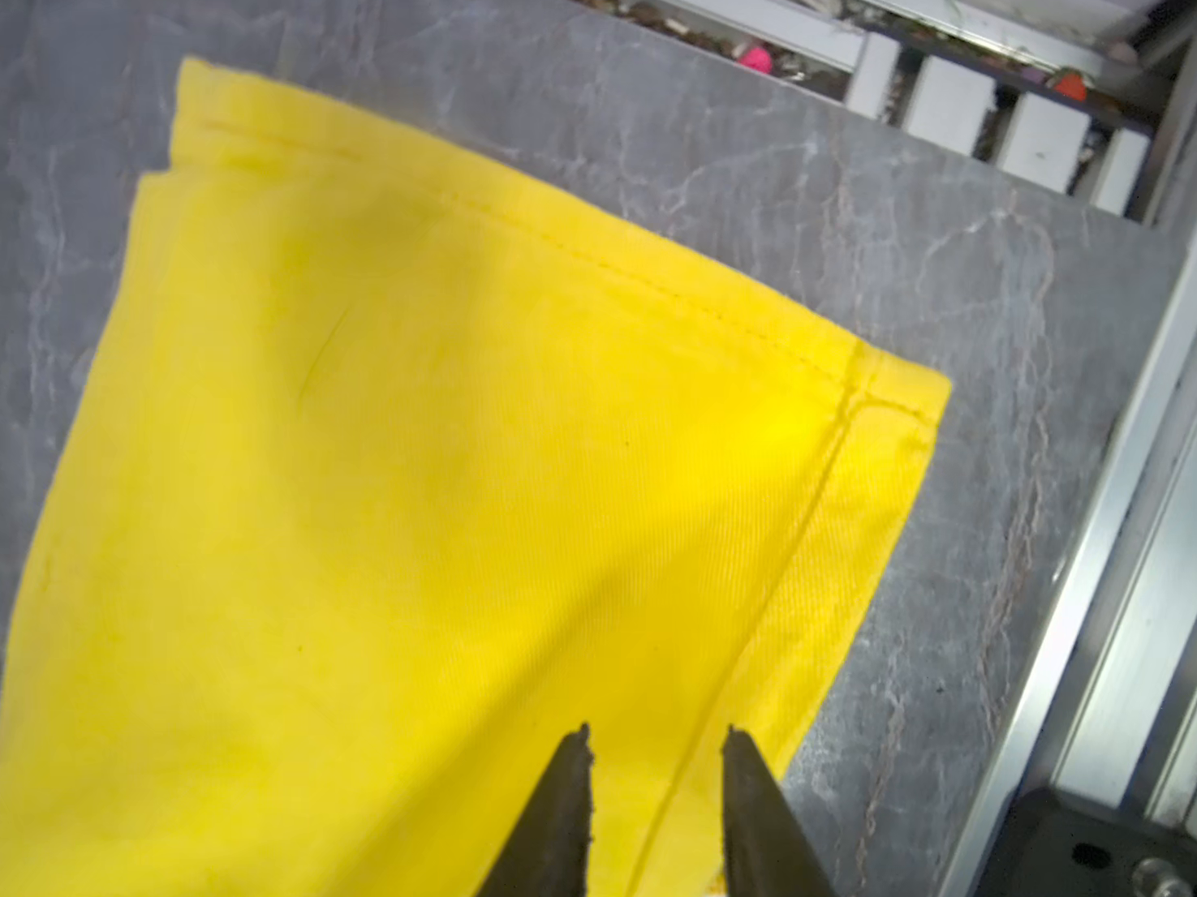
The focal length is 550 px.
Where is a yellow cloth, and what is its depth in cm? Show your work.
Pixel: (481, 481)
Edges: (48, 501), (806, 728)
Apparent size = √((806 − 48)² + (728 − 501)²) = 791 px
True size ≈ 21.0 cm
Distance = focal length × true size / apparent size = 550 × 21.0 / 791 = 14.6 cm
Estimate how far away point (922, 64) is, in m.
0.163
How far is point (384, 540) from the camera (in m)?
0.144
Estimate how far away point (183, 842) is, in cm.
14.3
